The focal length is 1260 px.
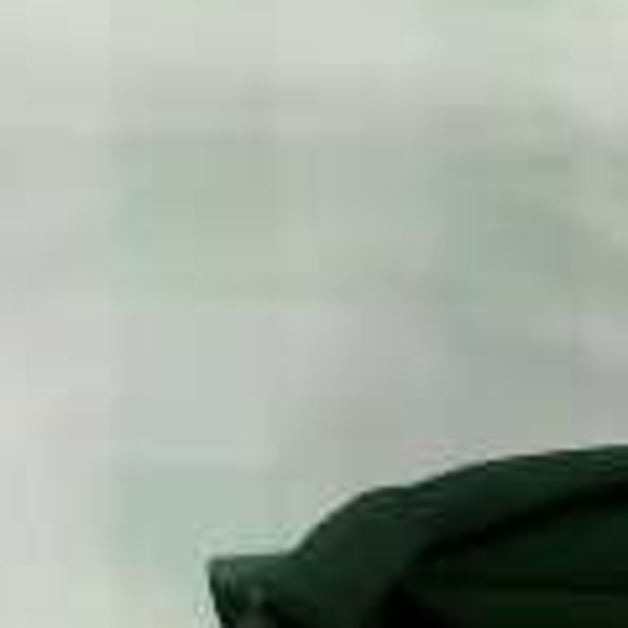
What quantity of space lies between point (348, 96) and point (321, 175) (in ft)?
0.073

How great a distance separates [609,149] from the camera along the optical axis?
1.093ft

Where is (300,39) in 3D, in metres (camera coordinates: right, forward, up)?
(-0.003, 0.322, 0.069)

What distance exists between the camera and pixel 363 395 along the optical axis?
0.302m

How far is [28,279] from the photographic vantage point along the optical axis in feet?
0.956

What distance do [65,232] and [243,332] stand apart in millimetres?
47

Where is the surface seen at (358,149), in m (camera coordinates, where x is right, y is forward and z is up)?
(0.011, 0.318, 0.041)

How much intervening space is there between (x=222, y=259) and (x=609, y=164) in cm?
10.7

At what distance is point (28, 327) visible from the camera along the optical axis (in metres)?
0.289

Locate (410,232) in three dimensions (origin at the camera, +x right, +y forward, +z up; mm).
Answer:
(24, 315, 20)

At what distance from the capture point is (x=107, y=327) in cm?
29.3

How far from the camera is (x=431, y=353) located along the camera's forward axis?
0.308 metres

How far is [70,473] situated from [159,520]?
0.022 meters

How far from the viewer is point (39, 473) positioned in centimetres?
28.1

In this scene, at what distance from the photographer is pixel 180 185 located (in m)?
0.305

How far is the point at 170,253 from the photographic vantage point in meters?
0.300
